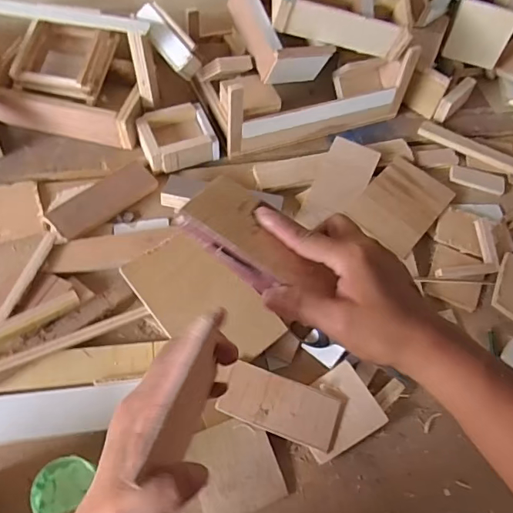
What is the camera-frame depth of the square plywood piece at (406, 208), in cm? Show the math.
Opposite edges: (425, 172), (372, 238)
Physical size across the line of sight ≈ 11.8 cm
Size in pixels = √((425 - 372)² + (238 - 172)²) = 85 px
Focal length ≈ 470 px
Distance from the camera = focal length × physical size / size in pixels = 470 × 11.8 / 85 = 65.2 cm
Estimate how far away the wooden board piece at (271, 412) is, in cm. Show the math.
Opposite edges: (218, 376), (338, 420)
Physical size across the line of sight ≈ 13.6 cm
Size in pixels = √((338 - 218)² + (420 - 376)²) = 128 px
Distance from the camera = focal length × physical size / size in pixels = 470 × 13.6 / 128 = 49.9 cm
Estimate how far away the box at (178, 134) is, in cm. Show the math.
Opposite edges: (141, 148), (212, 128)
Physical size across the line of sight ≈ 10.7 cm
Size in pixels = √((212 - 141)² + (148 - 128)²) = 74 px
Distance from the camera = focal length × physical size / size in pixels = 470 × 10.7 / 74 = 68.0 cm
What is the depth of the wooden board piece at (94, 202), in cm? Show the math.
Opposite edges: (55, 233), (151, 173)
Physical size across the line of sight ≈ 15.0 cm
Size in pixels = √((151 - 55)² + (233 - 173)²) = 113 px
Distance from the camera = focal length × physical size / size in pixels = 470 × 15.0 / 113 = 62.4 cm
